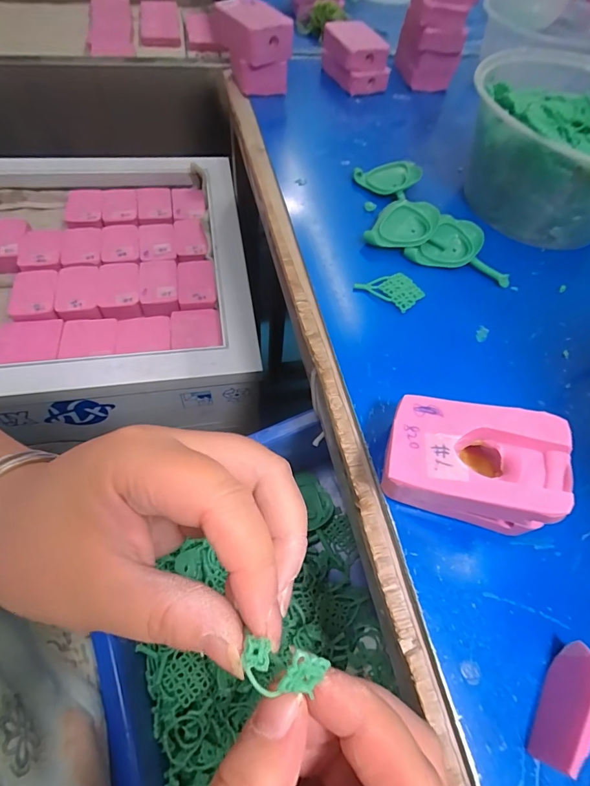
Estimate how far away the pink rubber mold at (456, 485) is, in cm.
18.0
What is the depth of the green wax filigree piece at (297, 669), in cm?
10.1
